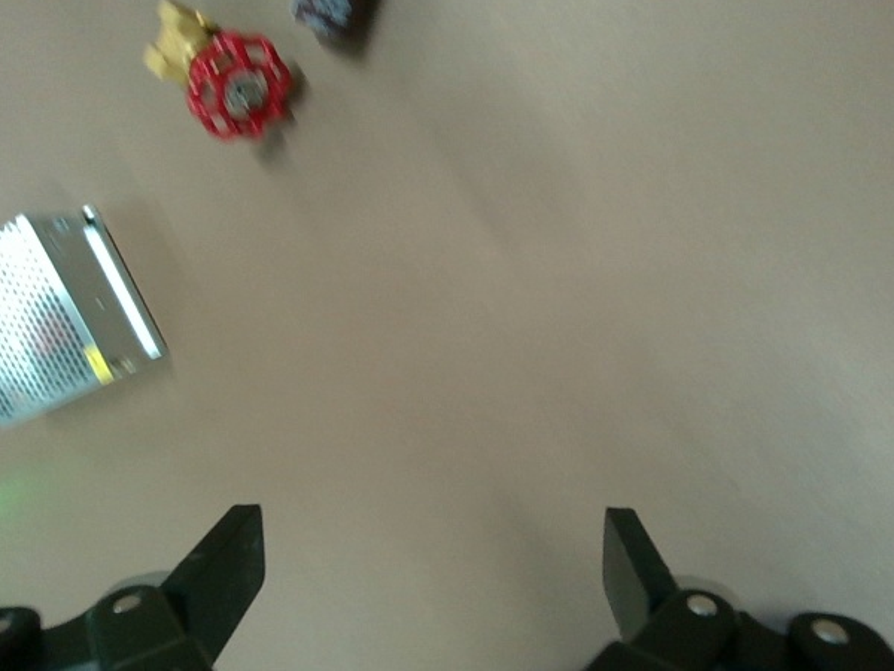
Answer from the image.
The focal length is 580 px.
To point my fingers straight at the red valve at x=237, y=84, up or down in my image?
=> In the gripper's camera frame, the direction toward the red valve at x=237, y=84 is up.
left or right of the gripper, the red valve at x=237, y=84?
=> Measured against the claw, the red valve at x=237, y=84 lies left.
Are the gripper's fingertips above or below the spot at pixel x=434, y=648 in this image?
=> In the image, the gripper's fingertips are above the spot at pixel x=434, y=648.
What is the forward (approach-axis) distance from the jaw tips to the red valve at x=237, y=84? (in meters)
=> Depth-wise, along the approach, the red valve at x=237, y=84 lies in front of the fingers by 0.116 m.
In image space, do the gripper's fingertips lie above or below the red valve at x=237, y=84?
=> The gripper's fingertips appear below the red valve at x=237, y=84 in the picture.
